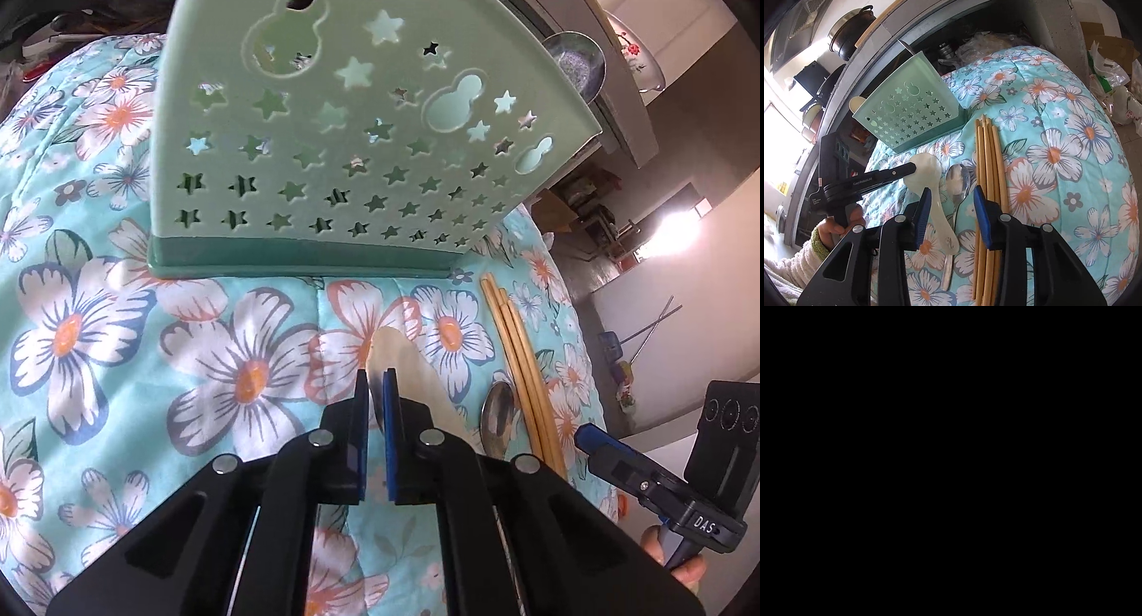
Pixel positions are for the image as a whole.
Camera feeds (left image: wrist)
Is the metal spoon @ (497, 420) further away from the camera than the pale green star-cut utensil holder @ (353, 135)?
yes
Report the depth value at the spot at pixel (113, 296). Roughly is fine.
86 millimetres
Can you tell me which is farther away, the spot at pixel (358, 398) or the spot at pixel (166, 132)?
the spot at pixel (358, 398)
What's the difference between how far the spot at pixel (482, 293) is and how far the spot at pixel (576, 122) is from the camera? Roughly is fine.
105 millimetres
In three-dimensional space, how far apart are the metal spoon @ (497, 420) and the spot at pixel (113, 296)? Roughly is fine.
205 millimetres
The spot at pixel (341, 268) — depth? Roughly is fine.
153 millimetres
